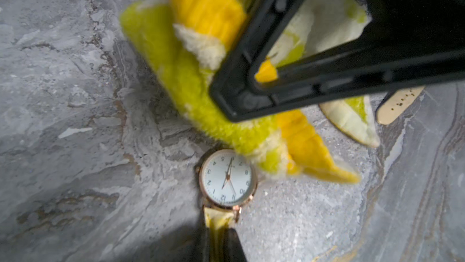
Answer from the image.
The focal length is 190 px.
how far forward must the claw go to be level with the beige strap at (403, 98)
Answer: About 8.6 cm.
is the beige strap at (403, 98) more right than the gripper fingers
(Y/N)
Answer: Y
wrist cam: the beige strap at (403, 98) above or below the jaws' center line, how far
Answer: Moving 4.0 cm up aligns it.
